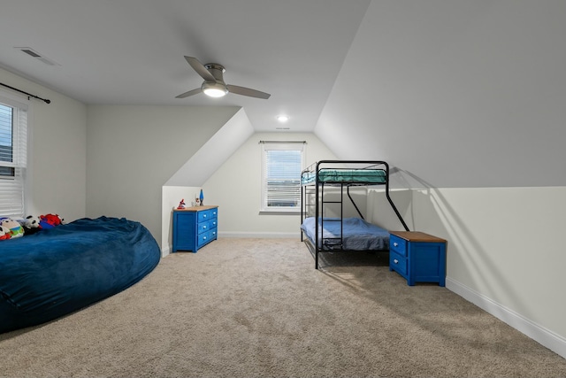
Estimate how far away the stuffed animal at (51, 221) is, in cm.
329.5
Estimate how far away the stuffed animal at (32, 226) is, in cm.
302.3
